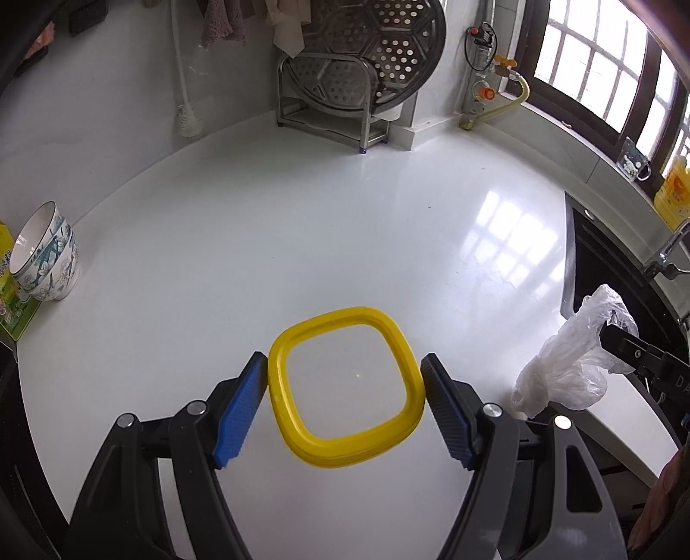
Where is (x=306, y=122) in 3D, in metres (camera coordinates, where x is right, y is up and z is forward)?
(-0.071, 0.314, 0.425)

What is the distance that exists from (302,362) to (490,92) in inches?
26.21

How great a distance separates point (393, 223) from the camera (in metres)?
0.301

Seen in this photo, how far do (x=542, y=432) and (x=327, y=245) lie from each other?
248 mm

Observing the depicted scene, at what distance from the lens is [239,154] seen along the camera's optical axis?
1.293 feet

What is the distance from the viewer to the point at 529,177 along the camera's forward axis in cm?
44.6

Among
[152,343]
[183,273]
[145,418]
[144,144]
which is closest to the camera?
[145,418]

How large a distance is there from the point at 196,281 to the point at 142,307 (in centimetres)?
7.0

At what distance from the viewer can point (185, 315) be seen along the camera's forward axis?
8.48 inches

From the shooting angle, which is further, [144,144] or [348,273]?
[144,144]

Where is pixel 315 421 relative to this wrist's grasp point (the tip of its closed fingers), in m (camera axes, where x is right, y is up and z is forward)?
(-0.021, -0.062, 0.044)

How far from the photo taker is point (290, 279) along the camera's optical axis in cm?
24.6

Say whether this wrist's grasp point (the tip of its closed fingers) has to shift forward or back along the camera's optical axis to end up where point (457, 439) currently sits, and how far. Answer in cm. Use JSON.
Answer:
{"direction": "back", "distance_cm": 5.9}

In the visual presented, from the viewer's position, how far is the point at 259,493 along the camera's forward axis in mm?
139

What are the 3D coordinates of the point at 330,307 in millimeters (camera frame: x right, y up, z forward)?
(-12, -17, 232)

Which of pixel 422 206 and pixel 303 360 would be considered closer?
pixel 303 360

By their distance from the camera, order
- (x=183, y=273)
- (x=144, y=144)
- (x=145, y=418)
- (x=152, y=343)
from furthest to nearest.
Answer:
1. (x=144, y=144)
2. (x=183, y=273)
3. (x=152, y=343)
4. (x=145, y=418)

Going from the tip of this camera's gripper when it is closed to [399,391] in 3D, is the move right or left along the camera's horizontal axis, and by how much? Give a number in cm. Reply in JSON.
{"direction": "right", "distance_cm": 4.3}

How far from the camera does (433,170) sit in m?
0.390

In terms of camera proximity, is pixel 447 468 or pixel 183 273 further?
pixel 183 273

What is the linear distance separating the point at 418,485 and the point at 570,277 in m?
0.344

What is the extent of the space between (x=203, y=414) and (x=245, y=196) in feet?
1.020

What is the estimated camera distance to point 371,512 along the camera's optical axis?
136 millimetres

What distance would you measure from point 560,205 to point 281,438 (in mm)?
623

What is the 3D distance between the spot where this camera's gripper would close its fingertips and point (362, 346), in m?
0.084

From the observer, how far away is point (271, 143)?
0.417 metres

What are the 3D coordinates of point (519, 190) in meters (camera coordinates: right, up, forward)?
(0.332, 0.187, 0.397)
